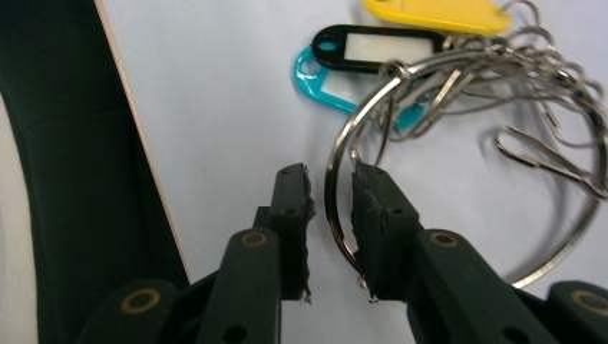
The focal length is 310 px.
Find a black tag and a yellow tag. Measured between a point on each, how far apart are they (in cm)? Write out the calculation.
Black tag: at (380, 42), depth ≈ 11.2 cm
Yellow tag: at (438, 13), depth ≈ 9.7 cm
Gap across the image ≈ 1.5 cm
Depth gap = 11.2 - 9.7 = 1.5 cm
Straight-line distance = √(gap across the image² + depth gap²) = √(1.5² + 1.5²) = 2.1 cm
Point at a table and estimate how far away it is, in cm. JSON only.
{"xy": [215, 108], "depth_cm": 11.9}
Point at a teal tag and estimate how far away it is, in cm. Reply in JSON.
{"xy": [337, 82], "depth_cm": 11.1}
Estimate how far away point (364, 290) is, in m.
0.12
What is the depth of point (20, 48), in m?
0.17
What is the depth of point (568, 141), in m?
0.11
